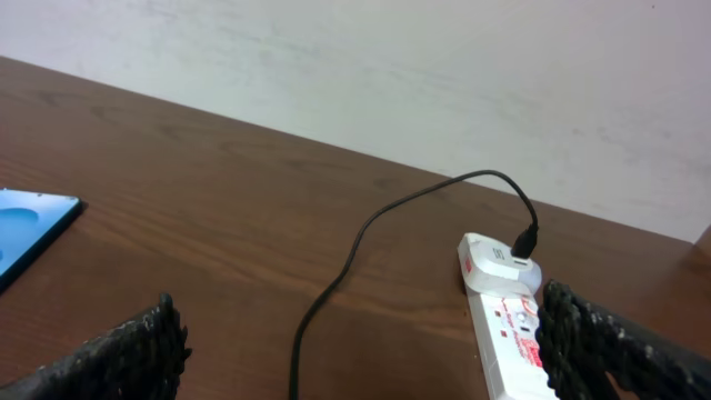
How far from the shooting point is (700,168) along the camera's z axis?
0.564 metres

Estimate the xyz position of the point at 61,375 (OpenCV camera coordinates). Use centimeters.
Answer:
(-5.0, 3.0, 6.1)

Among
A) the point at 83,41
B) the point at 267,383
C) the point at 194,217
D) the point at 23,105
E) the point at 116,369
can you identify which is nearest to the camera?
the point at 116,369

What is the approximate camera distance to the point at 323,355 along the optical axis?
0.277 meters

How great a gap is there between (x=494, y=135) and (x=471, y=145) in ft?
0.128

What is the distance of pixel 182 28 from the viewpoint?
1.866 feet

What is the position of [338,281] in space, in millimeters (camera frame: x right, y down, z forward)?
(-13, 80, 345)

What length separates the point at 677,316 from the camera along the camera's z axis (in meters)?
0.421

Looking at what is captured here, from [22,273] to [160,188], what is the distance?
0.509 feet

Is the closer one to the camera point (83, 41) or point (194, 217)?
point (194, 217)

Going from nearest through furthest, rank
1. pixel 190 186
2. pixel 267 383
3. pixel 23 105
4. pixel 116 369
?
pixel 116 369, pixel 267 383, pixel 190 186, pixel 23 105

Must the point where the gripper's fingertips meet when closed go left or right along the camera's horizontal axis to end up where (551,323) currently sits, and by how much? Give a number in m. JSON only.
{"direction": "right", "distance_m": 0.050}

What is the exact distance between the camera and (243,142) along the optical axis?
56.0cm

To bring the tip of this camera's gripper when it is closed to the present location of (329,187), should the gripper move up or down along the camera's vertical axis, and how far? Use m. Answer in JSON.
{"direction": "up", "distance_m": 0.050}

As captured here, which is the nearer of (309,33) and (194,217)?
(194,217)

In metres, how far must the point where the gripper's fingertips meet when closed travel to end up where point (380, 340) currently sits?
0.223

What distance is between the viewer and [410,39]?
0.534 metres

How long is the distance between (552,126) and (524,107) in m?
0.055

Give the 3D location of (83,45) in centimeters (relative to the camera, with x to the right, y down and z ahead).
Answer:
(-45.3, -25.9, 60.2)

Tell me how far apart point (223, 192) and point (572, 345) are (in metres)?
0.410

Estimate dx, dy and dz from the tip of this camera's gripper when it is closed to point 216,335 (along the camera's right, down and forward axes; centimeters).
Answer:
(-10.3, 6.8, 17.6)

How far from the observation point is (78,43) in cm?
60.3

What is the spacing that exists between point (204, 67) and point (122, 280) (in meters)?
0.416

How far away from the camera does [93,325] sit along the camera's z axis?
10.07 inches

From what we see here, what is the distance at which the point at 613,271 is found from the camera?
0.476m

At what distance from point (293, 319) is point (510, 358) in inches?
6.95

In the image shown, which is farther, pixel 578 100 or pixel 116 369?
pixel 578 100
